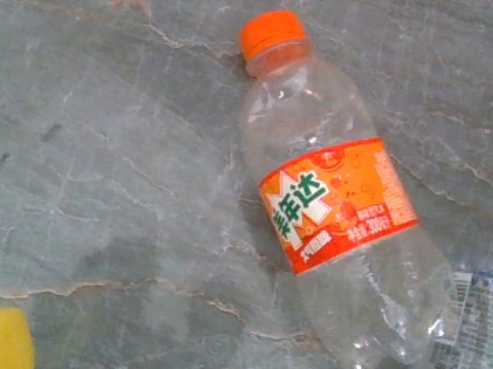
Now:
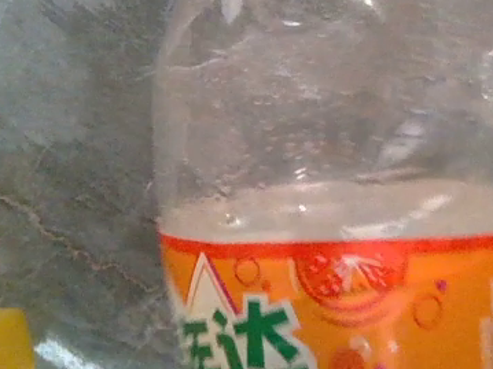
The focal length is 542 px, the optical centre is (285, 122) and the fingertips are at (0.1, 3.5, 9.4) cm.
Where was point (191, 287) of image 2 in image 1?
[280, 185]
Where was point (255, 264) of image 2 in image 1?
[298, 164]
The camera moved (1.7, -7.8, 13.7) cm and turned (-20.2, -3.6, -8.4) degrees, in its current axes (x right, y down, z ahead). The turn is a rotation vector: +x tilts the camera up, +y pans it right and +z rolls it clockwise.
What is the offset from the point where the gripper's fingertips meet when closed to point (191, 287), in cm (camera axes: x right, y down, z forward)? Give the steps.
Match in image 1: (280, 185)
Lens distortion: small
With the camera's turn undone = (280, 185) rotated by (20.2, 3.6, 8.4) degrees = (320, -7)
Parallax in y = -7 - 287 = -294 px
Pixels from centre = -7 - 122 = -129 px
Depth = (focal length × move down - pixels from centre × move ahead) / parallax = (542 × (-7.8) - (-129) × 13.7) / (-294) = (-4227.6 - (-1767.3)) / (-294) = -2460.3 / (-294) = 8.4 cm
Right of the camera = (x - centre x) × depth / focal length = (191 - 285) × 8.4 / 542 = -1.5 cm
Down from the camera = (y - centre y) × depth / focal length = (287 - 122) × 8.4 / 542 = 2.6 cm
From the fingertips = (right, down, depth) - fingertips = (-1.5, 2.6, 8.4) - (0.1, 3.5, 9.4) = (-1.6, -0.9, -1.0) cm
Would closing now pinch that exact spot? maybe
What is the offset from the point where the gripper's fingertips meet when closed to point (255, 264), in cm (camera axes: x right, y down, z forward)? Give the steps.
Match in image 1: (298, 164)
Lens distortion: small
With the camera's turn undone = (298, 164) rotated by (20.2, 3.6, 8.4) degrees = (341, -26)
Parallax in y = -26 - 264 = -290 px
Pixels from centre = -26 - 122 = -148 px
Depth = (focal length × move down - pixels from centre × move ahead) / parallax = (542 × (-7.8) - (-148) × 13.7) / (-290) = (-4227.6 - (-2027.6)) / (-290) = -2200 / (-290) = 7.6 cm
Right of the camera = (x - centre x) × depth / focal length = (255 - 285) × 7.6 / 542 = -0.4 cm
Down from the camera = (y - centre y) × depth / focal length = (264 - 122) × 7.6 / 542 = 2.0 cm
From the fingertips = (right, down, depth) - fingertips = (-0.4, 2.0, 7.6) - (0.1, 3.5, 9.4) = (-0.5, -1.5, -1.8) cm
Would closing now pinch that exact spot? no
